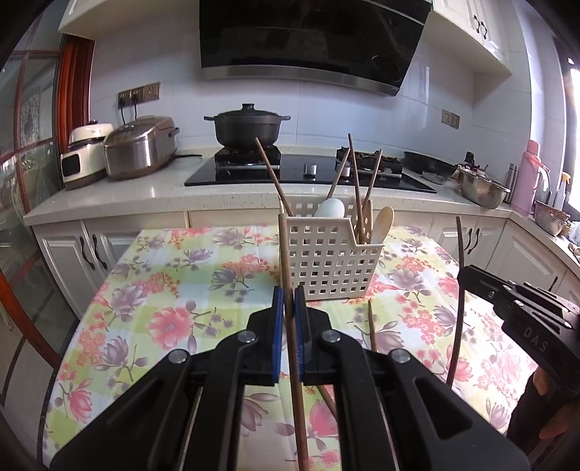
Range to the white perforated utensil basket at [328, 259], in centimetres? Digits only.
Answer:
30.3
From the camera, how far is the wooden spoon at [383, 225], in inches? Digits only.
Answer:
11.6
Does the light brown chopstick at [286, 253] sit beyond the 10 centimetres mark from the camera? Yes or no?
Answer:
Yes.
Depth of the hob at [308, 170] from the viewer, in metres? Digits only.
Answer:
0.608
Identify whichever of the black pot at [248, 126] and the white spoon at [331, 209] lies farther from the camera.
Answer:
black pot
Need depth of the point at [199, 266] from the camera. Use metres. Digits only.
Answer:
0.410
